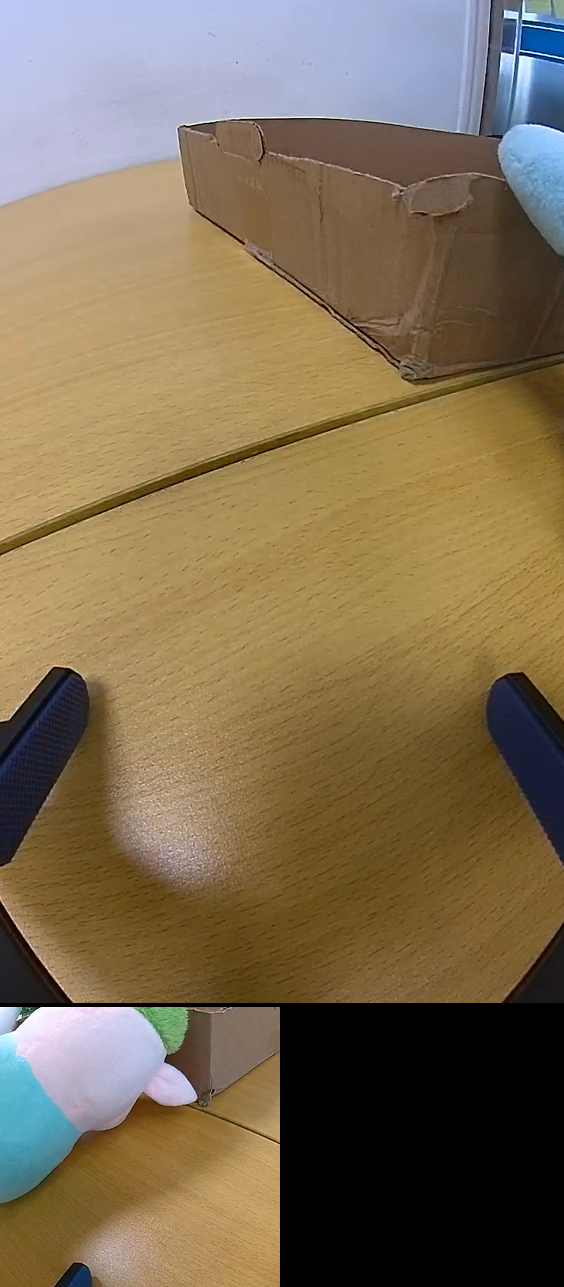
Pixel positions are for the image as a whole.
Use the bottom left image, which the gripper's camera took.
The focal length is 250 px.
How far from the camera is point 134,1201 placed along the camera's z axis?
0.15m

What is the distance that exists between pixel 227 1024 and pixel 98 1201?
6.33 inches

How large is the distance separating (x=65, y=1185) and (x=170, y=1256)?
9.3 centimetres

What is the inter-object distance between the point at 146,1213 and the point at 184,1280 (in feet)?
0.15

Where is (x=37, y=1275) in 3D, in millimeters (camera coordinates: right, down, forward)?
(-67, 73, 127)

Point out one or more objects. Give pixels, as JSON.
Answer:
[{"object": "green tuft", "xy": [158, 1009]}]

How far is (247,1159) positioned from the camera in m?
0.16

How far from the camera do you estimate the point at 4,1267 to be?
13.4 centimetres

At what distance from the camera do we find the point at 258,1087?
0.23m

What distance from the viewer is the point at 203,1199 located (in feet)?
0.47

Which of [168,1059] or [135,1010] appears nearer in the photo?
[135,1010]

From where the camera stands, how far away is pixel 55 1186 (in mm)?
174

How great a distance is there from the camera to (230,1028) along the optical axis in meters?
0.17

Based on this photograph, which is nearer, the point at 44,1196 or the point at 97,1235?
the point at 97,1235

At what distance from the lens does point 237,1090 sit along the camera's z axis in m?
0.23

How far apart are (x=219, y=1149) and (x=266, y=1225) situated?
0.223 ft

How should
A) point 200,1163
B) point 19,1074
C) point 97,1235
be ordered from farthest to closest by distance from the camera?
point 200,1163
point 97,1235
point 19,1074

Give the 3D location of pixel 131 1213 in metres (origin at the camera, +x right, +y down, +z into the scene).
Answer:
(-0.006, 0.040, 0.146)
